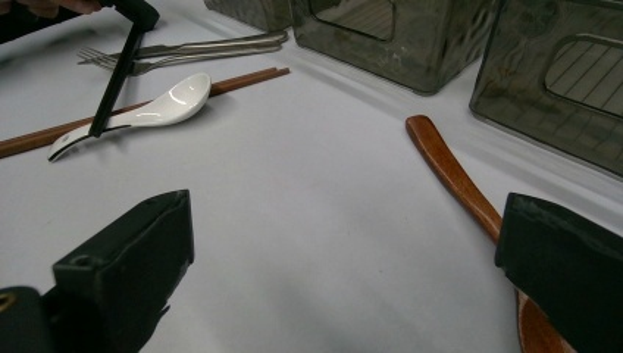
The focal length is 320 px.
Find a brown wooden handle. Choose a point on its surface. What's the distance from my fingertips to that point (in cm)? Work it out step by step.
Where the fingertips would meet: at (336, 195), depth ≈ 11.2 cm
Brown wooden handle: at (426, 138), depth ≈ 19.0 cm
Forward = object depth − fingertip depth = 19.0 − 11.2 = 7.8 cm
Right of the fingertips ≈ 6.0 cm
Down from the fingertips ≈ -2.9 cm
Straight-line distance = √(forward² + right² + down²) = √(7.8² + 6.0² + (-2.9)²) = 10.3 cm
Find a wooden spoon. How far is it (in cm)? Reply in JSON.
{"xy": [450, 172], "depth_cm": 17.3}
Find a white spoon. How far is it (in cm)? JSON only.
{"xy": [174, 106], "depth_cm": 24.2}
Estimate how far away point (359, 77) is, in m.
0.251
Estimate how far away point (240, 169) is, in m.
0.204
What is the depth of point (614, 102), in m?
0.145
